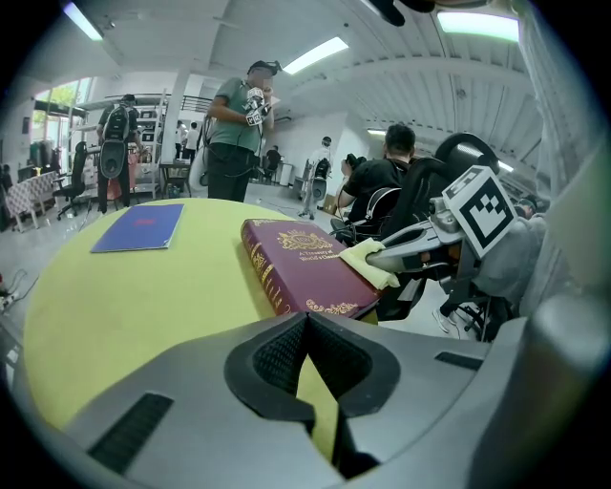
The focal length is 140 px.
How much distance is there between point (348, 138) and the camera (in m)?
3.535

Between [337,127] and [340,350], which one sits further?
[337,127]

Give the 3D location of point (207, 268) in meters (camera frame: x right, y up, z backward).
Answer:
(-0.138, -0.037, -0.179)

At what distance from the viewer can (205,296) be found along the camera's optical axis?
0.468ft

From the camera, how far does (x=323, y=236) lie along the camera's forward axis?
0.917 feet

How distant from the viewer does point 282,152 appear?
4837mm

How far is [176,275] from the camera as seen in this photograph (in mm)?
148

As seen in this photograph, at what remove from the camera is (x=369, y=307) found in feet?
0.516

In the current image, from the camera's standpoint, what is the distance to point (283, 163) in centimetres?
466.3

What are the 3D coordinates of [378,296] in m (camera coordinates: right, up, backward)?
(0.092, -0.069, -0.167)

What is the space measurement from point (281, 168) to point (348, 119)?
2687mm

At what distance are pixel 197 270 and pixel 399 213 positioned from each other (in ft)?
1.734

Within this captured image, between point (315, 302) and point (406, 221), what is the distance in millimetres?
429

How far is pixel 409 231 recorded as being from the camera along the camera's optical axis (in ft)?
0.628

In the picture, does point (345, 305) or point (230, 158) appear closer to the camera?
point (345, 305)

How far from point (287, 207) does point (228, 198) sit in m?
2.509

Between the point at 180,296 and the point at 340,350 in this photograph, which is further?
the point at 180,296
